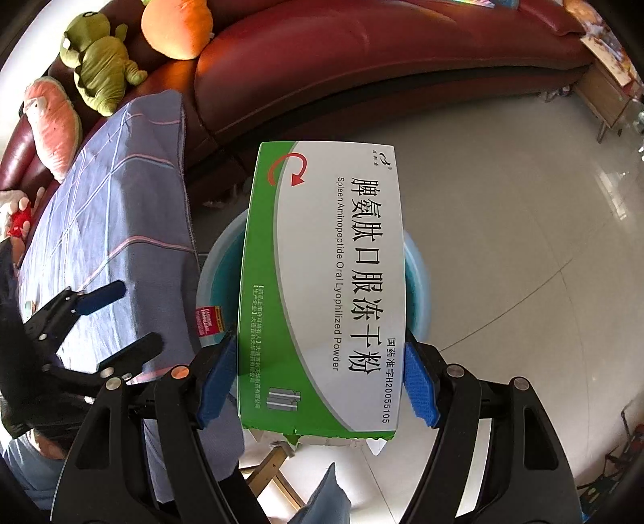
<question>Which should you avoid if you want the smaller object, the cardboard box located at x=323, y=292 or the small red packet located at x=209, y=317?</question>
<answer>the cardboard box</answer>
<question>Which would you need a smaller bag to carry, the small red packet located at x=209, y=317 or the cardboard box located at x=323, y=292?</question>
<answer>the small red packet</answer>
